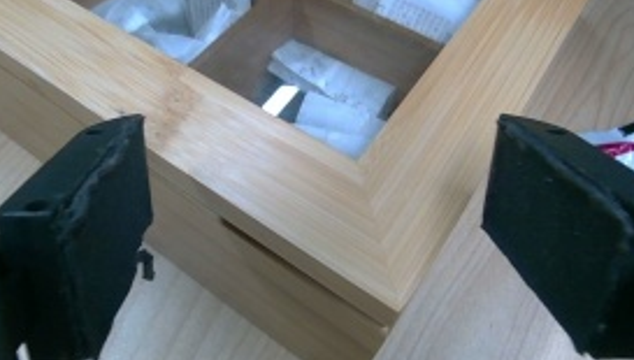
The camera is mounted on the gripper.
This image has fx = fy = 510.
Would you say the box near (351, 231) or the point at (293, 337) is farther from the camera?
The point at (293, 337)

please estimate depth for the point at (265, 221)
About 4.1 inches

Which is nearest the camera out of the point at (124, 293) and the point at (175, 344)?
The point at (124, 293)

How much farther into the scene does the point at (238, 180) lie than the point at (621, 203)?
About 1.4 inches

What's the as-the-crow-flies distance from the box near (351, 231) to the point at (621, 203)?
About 1.9 inches

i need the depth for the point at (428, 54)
About 6.0 inches

